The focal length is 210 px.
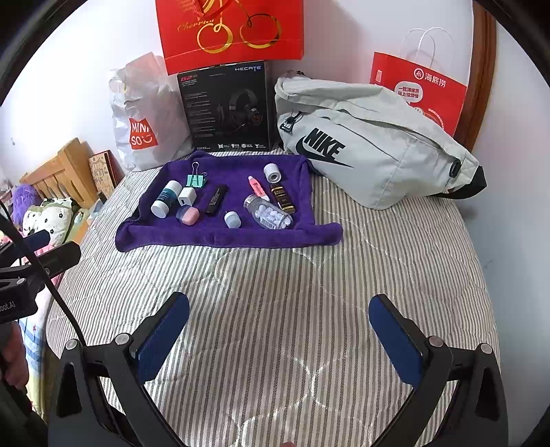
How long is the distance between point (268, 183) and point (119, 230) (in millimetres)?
310

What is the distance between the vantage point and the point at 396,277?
28.3cm

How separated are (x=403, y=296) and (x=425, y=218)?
193mm

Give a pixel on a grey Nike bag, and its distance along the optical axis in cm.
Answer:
[371, 148], 30.1 cm

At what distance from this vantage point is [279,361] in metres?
0.22

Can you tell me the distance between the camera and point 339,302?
0.27 metres

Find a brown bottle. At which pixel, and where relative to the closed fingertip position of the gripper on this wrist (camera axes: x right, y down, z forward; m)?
(282, 197), offset (0.004, -0.101, 0.245)

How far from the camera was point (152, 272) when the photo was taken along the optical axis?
0.30 metres

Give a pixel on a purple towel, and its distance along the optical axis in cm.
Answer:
(192, 237), 31.5 cm

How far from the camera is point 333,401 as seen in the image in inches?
7.28

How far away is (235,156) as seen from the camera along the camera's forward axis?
0.43 meters

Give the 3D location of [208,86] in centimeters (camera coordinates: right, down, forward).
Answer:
(-16.0, -33.4, 37.2)

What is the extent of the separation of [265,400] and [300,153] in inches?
17.29

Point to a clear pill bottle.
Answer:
(269, 213)

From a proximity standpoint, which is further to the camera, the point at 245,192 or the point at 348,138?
the point at 245,192

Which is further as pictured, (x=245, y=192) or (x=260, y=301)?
(x=245, y=192)

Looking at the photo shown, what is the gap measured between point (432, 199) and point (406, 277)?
245mm

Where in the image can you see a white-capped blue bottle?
(166, 203)

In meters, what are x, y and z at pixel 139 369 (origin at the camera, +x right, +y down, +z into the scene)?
(-0.052, 0.051, 0.054)

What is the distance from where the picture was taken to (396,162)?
278 mm

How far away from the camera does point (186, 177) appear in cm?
44.4

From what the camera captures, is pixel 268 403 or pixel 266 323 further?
pixel 266 323
